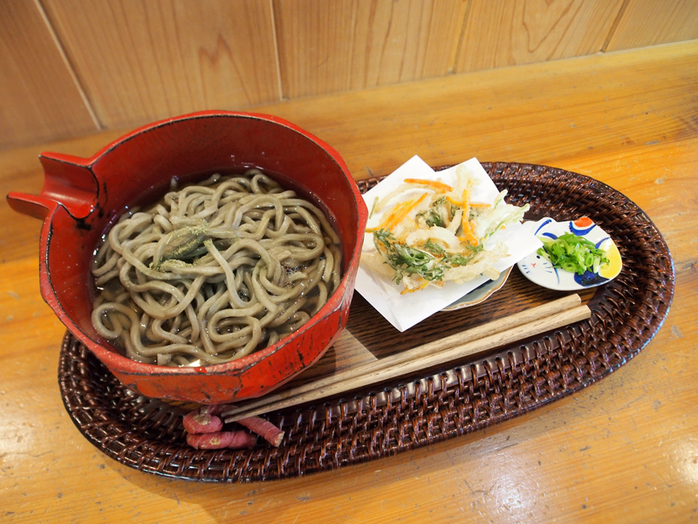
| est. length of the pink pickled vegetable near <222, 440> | 36 millimetres |
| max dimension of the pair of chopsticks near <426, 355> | 213 millimetres |
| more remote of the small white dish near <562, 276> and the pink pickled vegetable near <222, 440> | the small white dish |
